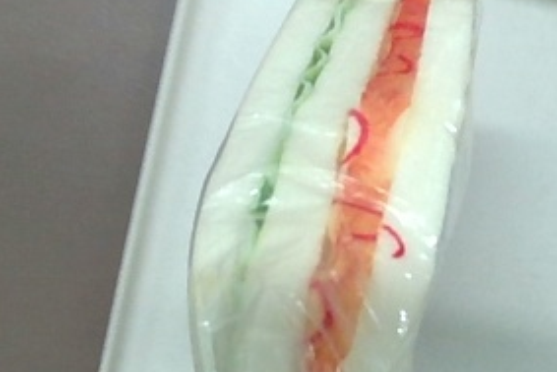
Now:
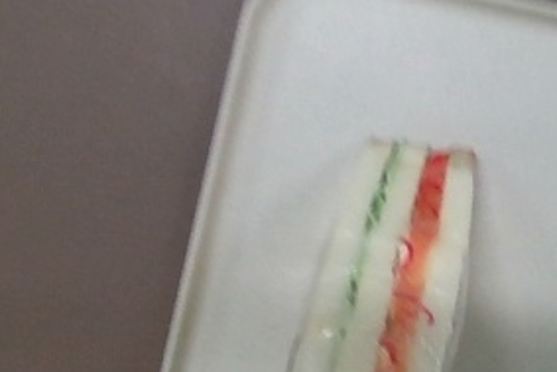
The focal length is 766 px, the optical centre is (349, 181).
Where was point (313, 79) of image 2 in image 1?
[255, 32]
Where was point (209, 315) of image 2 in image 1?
[158, 258]
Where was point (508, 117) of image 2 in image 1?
hidden
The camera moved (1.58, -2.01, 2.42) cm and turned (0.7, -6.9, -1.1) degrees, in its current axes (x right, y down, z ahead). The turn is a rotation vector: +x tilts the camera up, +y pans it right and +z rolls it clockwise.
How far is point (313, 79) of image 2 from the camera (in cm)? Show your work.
Match in image 1: (255, 32)
Lens distortion: small
Corrected for the turn = (255, 32) rotated by (-0.7, 6.9, 1.1) degrees = (351, 42)
Parallax in x = 351 - 313 = 38 px
Pixels from centre = 351 - 349 = 2 px
Depth = (focal length × move right - pixels from centre × move ahead) / parallax = (766 × 1.58 - 2 × 2.42) / 38 = (1210.28 - 4.84) / 38 = 1205.44 / 38 = 31.7 cm
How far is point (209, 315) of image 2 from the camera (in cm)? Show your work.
Match in image 1: (158, 258)
Lens distortion: small
Corrected for the turn = (158, 258) rotated by (-0.7, 6.9, 1.1) degrees = (252, 263)
Parallax in y = 263 - 315 = -52 px
Pixels from centre = 263 - 181 = 82 px
Depth = (focal length × move down - pixels from centre × move ahead) / parallax = (766 × (-2.01) - 82 × 2.42) / (-52) = (-1539.66 - 198.44) / (-52) = -1738.1 / (-52) = 33.4 cm
